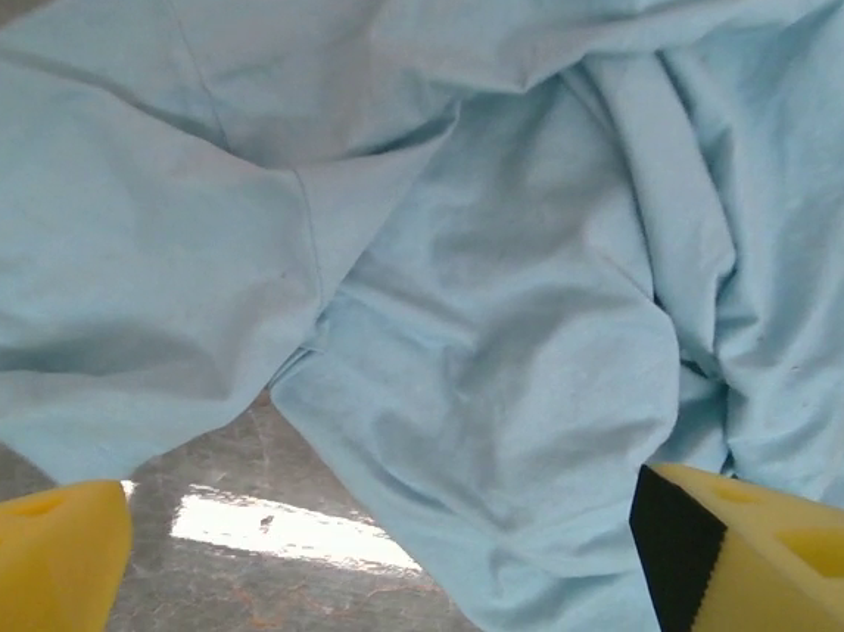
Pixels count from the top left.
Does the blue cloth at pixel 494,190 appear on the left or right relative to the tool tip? Right, no doubt.
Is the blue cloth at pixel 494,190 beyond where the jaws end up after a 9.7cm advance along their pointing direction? Yes.
